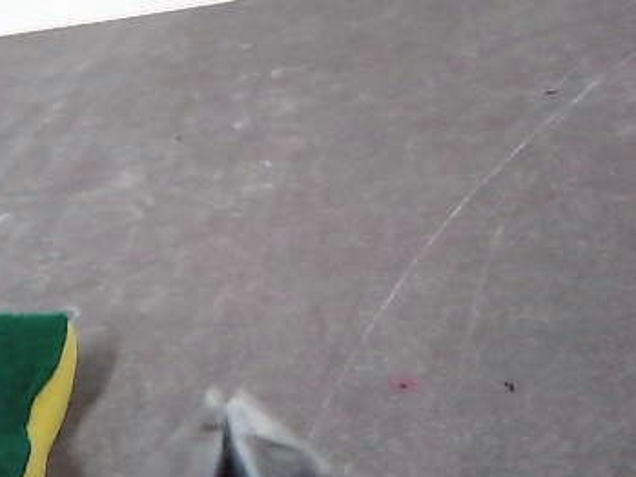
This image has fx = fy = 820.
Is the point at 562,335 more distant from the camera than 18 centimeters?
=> Yes.
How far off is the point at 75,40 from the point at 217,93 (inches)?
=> 9
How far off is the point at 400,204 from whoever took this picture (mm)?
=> 417
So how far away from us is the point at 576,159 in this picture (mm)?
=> 432
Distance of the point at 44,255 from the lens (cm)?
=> 42
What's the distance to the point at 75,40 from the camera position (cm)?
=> 74
